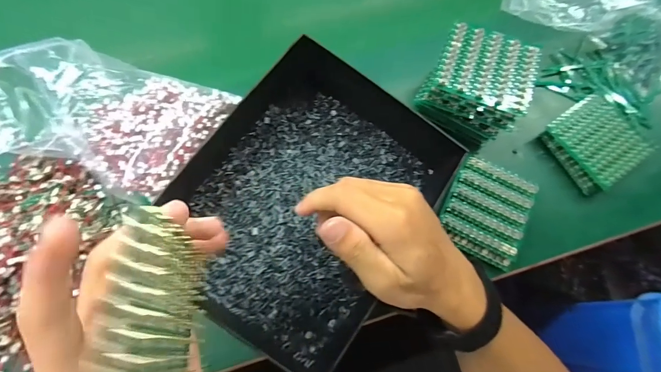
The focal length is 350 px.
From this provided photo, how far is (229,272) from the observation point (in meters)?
0.297

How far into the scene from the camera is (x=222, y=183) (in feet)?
1.037

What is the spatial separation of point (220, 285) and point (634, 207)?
1.583 feet

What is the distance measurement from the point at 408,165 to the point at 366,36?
1.163 ft

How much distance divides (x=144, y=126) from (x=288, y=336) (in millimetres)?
237

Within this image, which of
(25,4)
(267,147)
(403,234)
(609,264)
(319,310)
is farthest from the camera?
(609,264)

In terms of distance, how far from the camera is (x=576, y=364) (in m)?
0.541

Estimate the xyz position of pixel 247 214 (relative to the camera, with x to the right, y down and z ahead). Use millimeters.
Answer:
(-74, 26, 303)

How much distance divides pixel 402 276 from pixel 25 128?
0.354 m

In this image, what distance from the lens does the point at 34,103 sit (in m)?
0.315

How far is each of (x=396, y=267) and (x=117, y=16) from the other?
662 mm

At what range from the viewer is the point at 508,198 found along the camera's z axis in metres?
0.363

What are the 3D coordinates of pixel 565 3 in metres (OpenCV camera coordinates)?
(0.277, -0.214, 0.422)

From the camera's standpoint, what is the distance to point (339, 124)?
0.349m

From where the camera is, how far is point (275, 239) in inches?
11.53

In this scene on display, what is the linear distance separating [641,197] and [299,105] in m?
0.415

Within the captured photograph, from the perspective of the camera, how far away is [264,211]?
0.989ft

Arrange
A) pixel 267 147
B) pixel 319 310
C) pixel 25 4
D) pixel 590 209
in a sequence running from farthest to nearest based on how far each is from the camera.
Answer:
pixel 25 4
pixel 590 209
pixel 267 147
pixel 319 310

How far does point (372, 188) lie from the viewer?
229 millimetres

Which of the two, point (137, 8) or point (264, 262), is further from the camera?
point (137, 8)

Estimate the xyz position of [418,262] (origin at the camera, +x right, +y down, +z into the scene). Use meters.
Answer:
(0.055, 0.048, 0.215)

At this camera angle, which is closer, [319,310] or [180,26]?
[319,310]

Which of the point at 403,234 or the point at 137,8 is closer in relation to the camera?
the point at 403,234
